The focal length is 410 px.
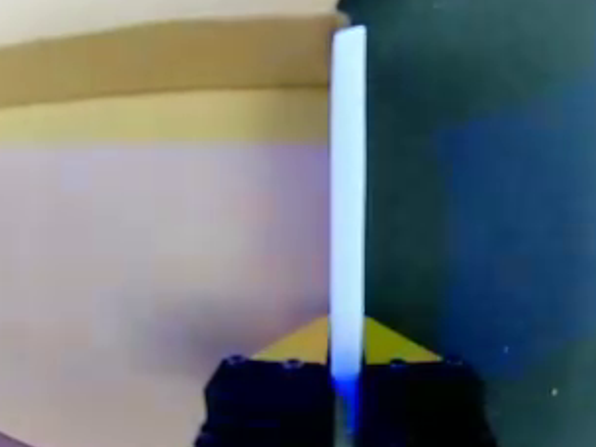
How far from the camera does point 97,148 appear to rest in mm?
114

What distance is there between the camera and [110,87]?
0.108m

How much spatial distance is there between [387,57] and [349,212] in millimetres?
53

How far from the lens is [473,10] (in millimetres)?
98

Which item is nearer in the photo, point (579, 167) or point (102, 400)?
point (579, 167)

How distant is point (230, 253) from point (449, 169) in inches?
2.51

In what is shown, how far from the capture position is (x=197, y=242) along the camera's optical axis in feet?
0.370

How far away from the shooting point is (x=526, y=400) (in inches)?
4.23

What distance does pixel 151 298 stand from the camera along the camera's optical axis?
0.116 metres

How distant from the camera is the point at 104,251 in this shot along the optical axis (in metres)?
0.117

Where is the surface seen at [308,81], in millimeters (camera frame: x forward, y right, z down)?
(105, 3, -38)

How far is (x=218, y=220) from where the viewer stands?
0.111 m

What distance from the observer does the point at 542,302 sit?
0.341 feet

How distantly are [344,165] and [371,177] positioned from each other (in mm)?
35

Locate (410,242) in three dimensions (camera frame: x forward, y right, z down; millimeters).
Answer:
(107, 30, 5)

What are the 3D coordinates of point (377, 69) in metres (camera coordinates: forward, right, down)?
(0.104, 0.021, -0.041)

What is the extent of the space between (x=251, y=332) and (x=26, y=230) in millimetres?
86

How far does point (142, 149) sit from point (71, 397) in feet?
0.312

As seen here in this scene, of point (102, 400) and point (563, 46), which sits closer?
point (563, 46)

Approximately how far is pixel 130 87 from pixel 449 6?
9.6 centimetres
